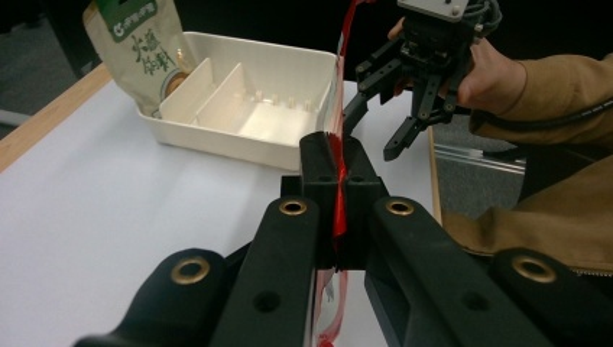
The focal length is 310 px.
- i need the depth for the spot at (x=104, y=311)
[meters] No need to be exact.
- I'd estimate 0.27 m.
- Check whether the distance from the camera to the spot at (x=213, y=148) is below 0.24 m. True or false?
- false
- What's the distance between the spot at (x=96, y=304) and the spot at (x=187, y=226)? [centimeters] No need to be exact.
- I'd say 10 cm.
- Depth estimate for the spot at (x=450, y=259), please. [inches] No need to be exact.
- About 2 in from the camera.
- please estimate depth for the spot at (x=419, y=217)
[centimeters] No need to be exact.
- 7 cm.
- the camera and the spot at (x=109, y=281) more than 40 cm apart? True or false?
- false
